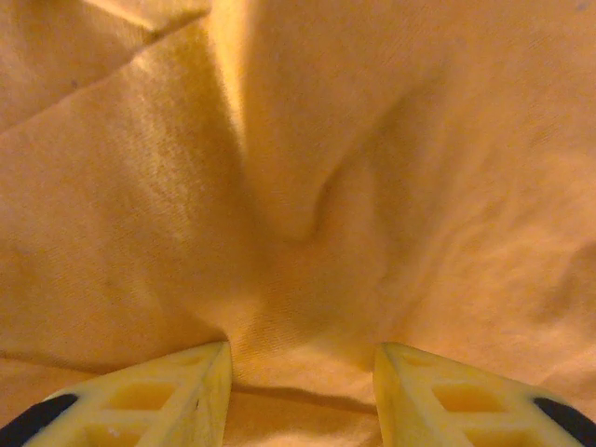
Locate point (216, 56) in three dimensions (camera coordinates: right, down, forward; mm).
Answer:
(-16, -32, 70)

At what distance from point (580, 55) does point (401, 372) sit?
0.277ft

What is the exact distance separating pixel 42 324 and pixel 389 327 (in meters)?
0.086

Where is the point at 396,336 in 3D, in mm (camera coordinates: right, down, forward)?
(28, 32, 103)

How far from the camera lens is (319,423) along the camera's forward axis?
0.109 m

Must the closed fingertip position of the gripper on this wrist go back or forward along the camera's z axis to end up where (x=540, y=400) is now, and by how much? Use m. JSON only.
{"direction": "back", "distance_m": 0.033}

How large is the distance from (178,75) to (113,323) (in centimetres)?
5.7

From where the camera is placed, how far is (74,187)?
0.074m

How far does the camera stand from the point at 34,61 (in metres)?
0.066

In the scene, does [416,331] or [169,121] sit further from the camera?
[416,331]

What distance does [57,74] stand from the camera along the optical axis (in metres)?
0.067

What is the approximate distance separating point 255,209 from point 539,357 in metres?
0.107

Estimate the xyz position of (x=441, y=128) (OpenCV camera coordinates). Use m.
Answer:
(0.034, -0.022, 0.085)

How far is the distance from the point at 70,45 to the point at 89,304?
5.3 cm

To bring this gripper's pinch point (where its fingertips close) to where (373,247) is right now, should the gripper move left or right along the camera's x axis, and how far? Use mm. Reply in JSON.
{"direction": "right", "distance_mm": 18}

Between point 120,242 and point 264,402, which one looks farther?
point 264,402

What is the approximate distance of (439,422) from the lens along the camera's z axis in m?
0.057

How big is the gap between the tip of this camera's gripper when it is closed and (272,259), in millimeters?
24

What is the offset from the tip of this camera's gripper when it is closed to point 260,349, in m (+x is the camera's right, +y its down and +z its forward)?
(-0.011, 0.003, 0.000)

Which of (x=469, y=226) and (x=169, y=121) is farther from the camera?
(x=469, y=226)

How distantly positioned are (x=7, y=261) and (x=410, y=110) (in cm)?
9.2

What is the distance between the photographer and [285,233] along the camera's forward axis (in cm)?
8.5

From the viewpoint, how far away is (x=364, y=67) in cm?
7.7

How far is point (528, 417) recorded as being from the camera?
0.058m

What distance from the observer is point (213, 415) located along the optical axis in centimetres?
7.9
